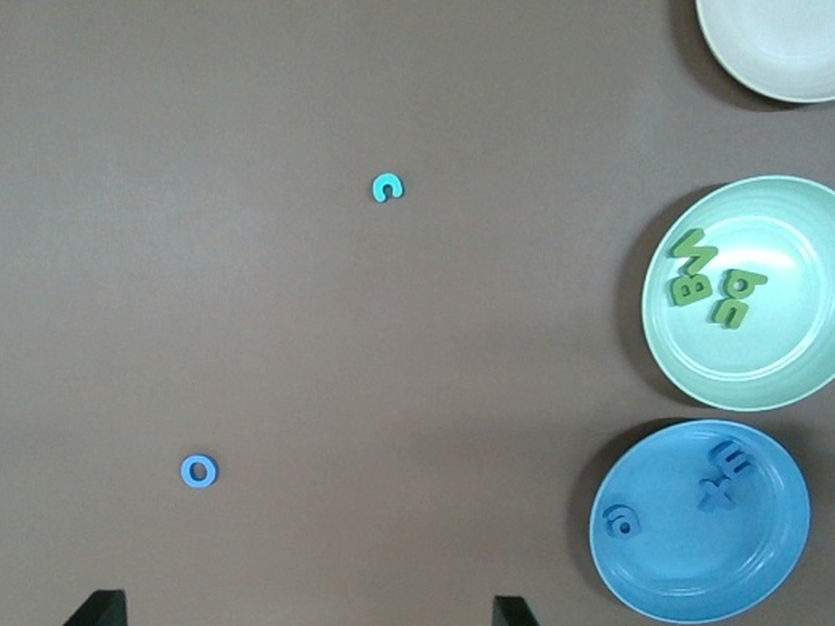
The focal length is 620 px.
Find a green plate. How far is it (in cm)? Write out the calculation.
Pixel: (752, 276)
Opposite edges: (750, 178), (750, 410)
Size in the image = 410 − 178 = 232 px
Real size ≈ 19.6 cm
Depth = focal length × real size ÷ size in the image = 620 × 19.6 ÷ 232 = 52.4 cm
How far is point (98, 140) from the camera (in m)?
0.537
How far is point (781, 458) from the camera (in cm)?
55.2
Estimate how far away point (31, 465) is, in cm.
59.3
